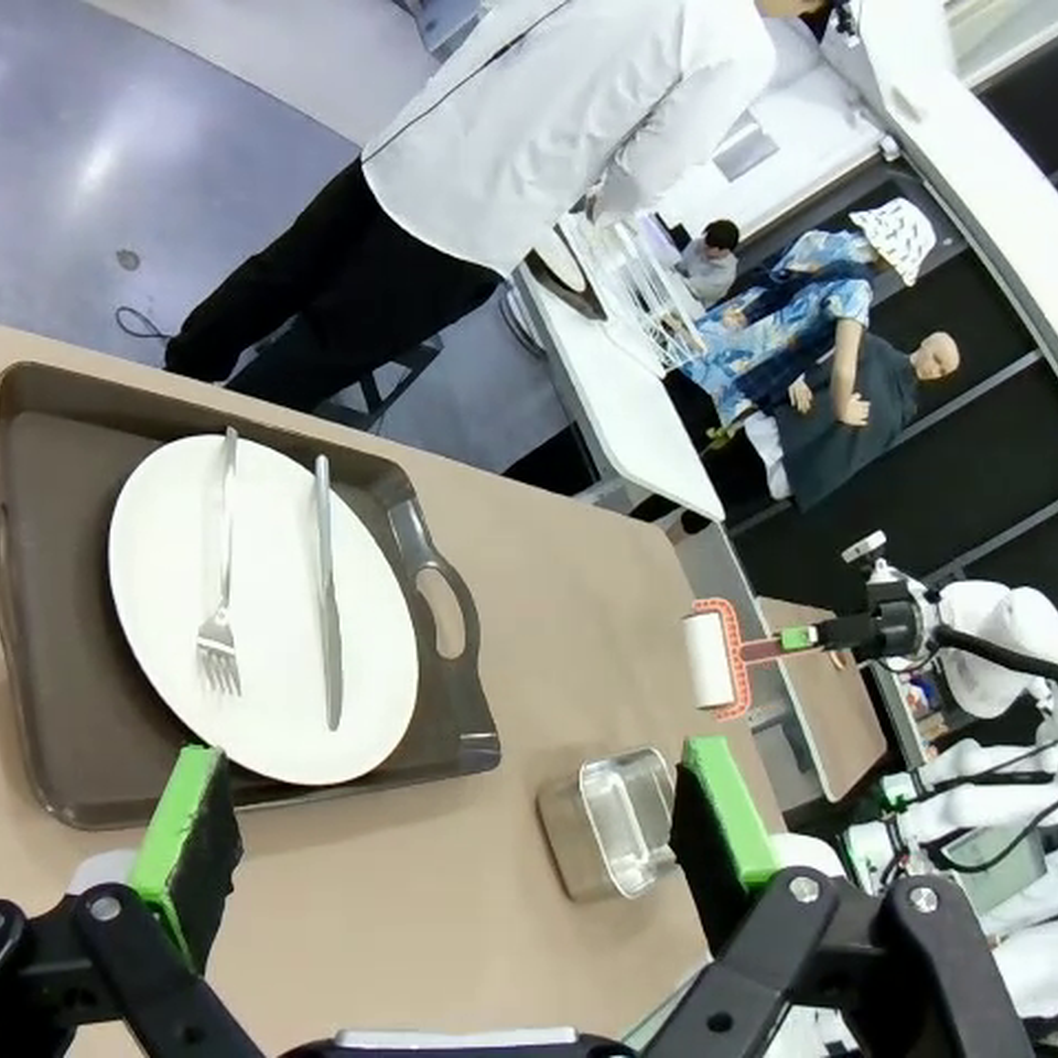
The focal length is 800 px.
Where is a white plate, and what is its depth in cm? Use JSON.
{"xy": [164, 541], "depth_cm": 48.5}
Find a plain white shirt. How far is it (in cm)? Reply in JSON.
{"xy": [618, 93], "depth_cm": 88.9}
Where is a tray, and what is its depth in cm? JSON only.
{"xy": [100, 737], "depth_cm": 40.0}
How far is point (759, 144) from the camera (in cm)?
425.4
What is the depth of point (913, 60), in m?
3.19
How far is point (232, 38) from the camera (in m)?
2.57
